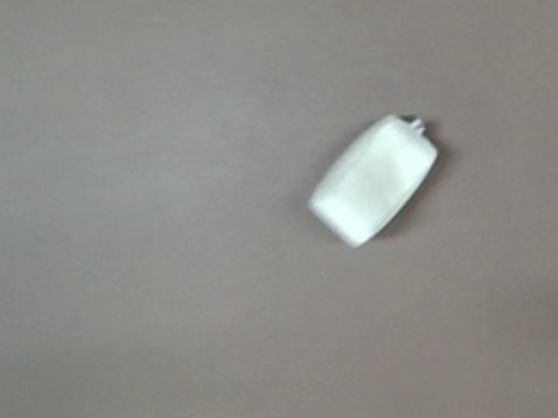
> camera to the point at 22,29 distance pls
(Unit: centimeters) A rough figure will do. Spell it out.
forty-nine centimetres
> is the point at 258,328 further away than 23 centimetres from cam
yes
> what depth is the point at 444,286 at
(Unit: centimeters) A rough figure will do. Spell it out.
forty-four centimetres
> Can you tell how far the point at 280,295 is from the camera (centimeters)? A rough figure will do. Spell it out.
forty-six centimetres
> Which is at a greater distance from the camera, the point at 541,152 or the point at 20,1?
the point at 20,1
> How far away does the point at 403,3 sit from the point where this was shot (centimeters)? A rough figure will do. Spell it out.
forty-three centimetres
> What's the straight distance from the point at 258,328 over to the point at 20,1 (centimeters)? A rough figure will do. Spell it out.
twenty-two centimetres
